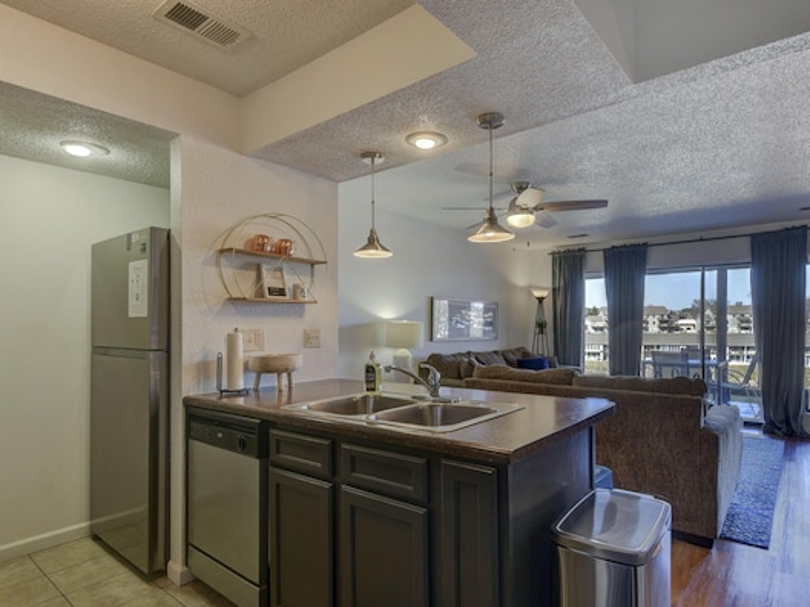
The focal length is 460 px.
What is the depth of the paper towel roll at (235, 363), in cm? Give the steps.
Endpoints: (234, 328), (234, 391)
Real size ≈ 32.0 cm
Size in the image = 391 - 328 = 63 px
Distance from the camera = focal length · real size / size in the image = 460 · 32.0 / 63 = 233.7 cm
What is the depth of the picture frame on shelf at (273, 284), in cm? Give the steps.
Endpoints: (273, 265), (273, 299)
Real size ≈ 18.9 cm
Size in the image = 299 - 265 = 34 px
Distance from the camera = focal length · real size / size in the image = 460 · 18.9 / 34 = 255.7 cm
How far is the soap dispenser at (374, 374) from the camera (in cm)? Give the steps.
Endpoints: (374, 351), (373, 393)
Real size ≈ 21.0 cm
Size in the image = √((374 - 373)² + (393 - 351)²) = 42 px
Distance from the camera = focal length · real size / size in the image = 460 · 21.0 / 42 = 230.0 cm
